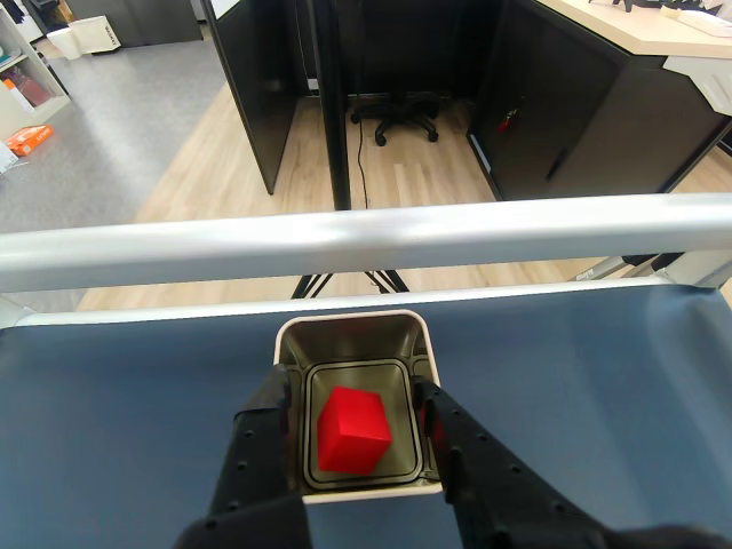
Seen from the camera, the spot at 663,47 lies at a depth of 68 cm.
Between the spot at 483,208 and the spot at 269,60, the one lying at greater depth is the spot at 269,60.
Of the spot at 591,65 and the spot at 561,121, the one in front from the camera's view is the spot at 591,65.
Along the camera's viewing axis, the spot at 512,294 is 26 cm out.
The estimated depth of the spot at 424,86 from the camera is 193 cm.
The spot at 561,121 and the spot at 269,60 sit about 145 cm from each other.
